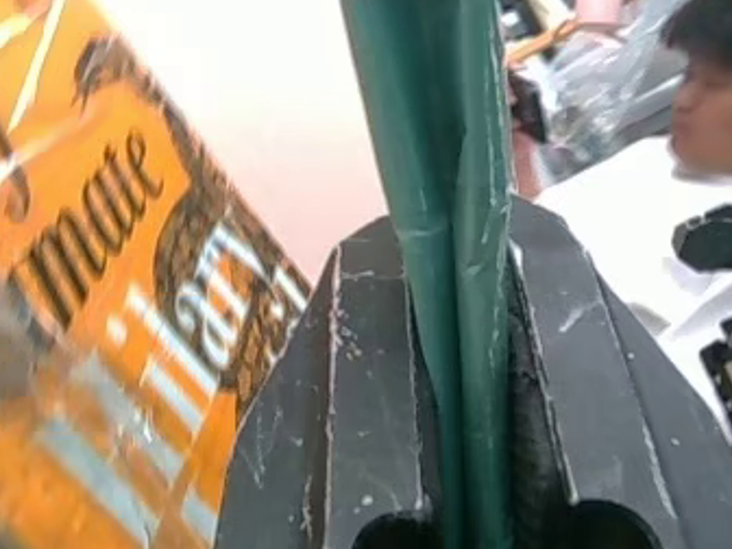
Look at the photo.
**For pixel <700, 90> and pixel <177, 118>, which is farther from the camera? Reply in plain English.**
That would be pixel <700, 90>.

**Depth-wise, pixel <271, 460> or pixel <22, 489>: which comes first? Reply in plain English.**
The closer one is pixel <271, 460>.

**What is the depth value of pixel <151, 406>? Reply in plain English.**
20.6 cm from the camera.

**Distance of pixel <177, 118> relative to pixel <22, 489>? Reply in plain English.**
Close to 13.7 cm.

